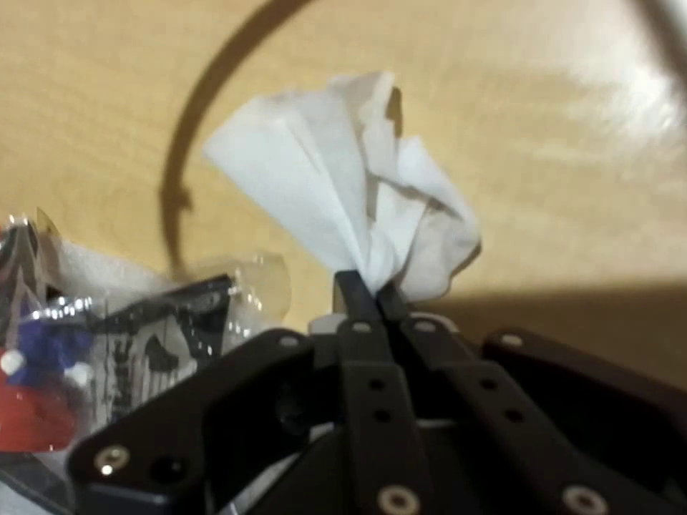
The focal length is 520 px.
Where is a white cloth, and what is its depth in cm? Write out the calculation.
Location: (350, 184)
Opposite edges: (278, 95), (459, 265)
Span in the image = sqrt((459 - 278)^2 + (265 - 95)^2) = 248 px
Actual span: about 7.7 cm
Depth = focal length * actual span / span in the image = 520 * 7.7 / 248 = 16.1 cm
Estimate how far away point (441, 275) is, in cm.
16.0
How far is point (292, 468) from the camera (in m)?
0.087
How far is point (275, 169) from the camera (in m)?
0.159
